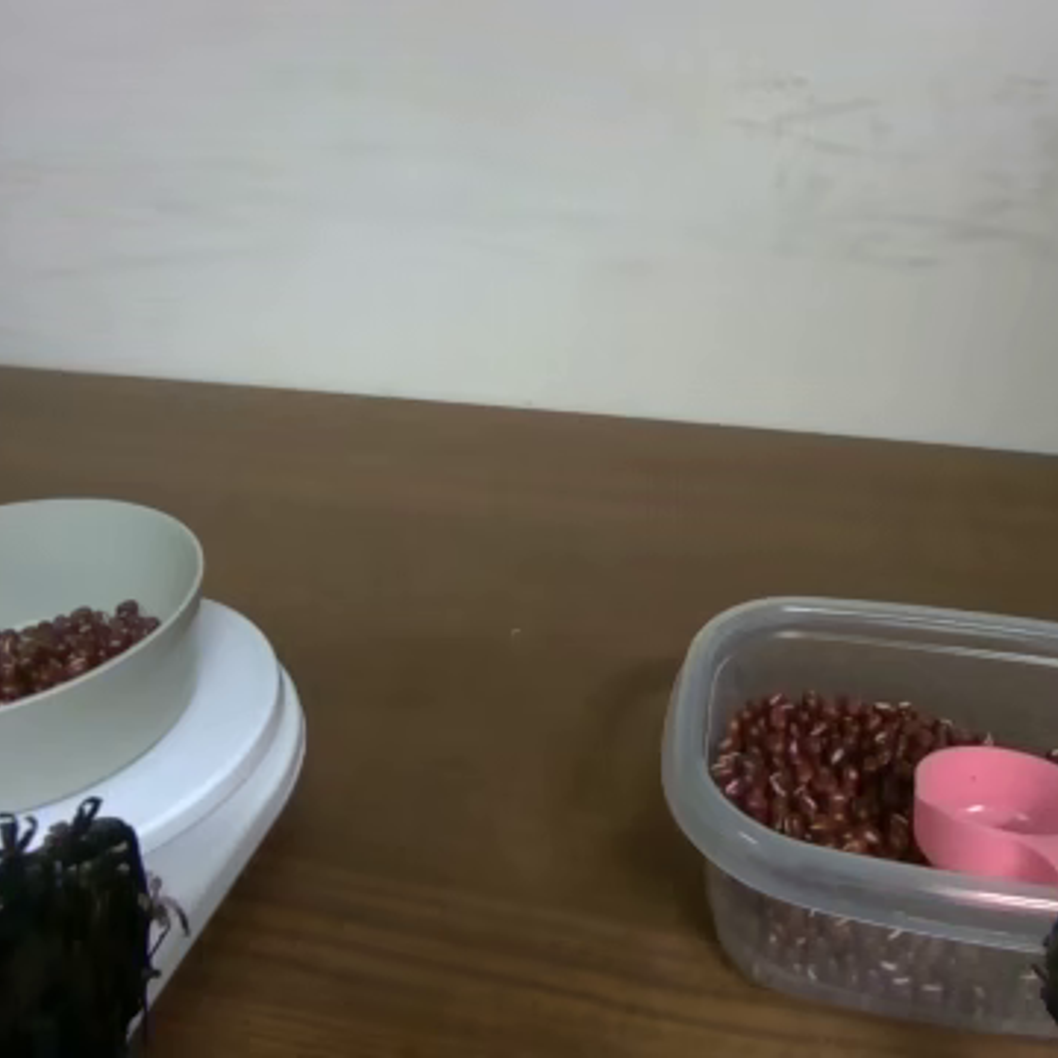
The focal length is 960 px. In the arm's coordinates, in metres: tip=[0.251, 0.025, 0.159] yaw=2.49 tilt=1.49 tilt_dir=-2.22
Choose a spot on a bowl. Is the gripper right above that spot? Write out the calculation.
Bowl: pixel (10, 562)
Where the gripper would land: below the picture
Error right in the picture ≈ -0.213 m
Error up in the picture ≈ 0.216 m
Picture right, in the arm's axes = (cos(yaw), sin(yaw)) = (cos(2.49), sin(2.49)) = (-0.795, 0.606)
Picture up, in the arm's axes = (-sin(yaw), cos(yaw)) = (-0.606, -0.795)
Move = error right × picture right + error up × picture up = -0.213 × (-0.795, 0.606) + 0.216 × (-0.606, -0.795) = (0.038, -0.301) m
New position = tip + move = (0.251, 0.025) + (0.038, -0.301) = (0.289, -0.276) m
Length of the move = √(0.038² + (-0.301)²) = 0.303 m
Lined up (within 0.02 m)? 0.303 ≥ 0.02, so no
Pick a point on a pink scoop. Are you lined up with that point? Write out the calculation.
Pink scoop: pixel (1021, 847)
Where the gripper would land: below the picture
Error right in the picture ≈ 0.097 m
Error up in the picture ≈ 0.095 m
Picture right, in the arm's axes = (cos(yaw), sin(yaw)) = (cos(2.49), sin(2.49)) = (-0.795, 0.606)
Picture up, in the arm's axes = (-sin(yaw), cos(yaw)) = (-0.606, -0.795)
Move = error right × picture right + error up × picture up = 0.097 × (-0.795, 0.606) + 0.095 × (-0.606, -0.795) = (-0.135, -0.017) m
New position = tip + move = (0.251, 0.025) + (-0.135, -0.017) = (0.116, 0.008) m
Length of the move = √((-0.135)² + (-0.017)²) = 0.136 m
Lined up (within 0.02 m)? 0.136 ≥ 0.02, so no
